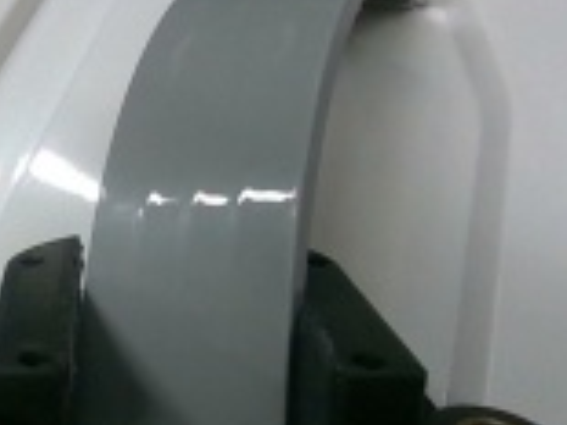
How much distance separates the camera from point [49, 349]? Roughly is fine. 7 cm
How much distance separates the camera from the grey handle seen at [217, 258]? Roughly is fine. 8 cm
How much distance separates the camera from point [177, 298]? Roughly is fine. 8 cm
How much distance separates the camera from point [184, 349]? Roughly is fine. 8 cm
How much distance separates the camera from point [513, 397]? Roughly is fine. 12 cm
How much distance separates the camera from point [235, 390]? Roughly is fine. 8 cm
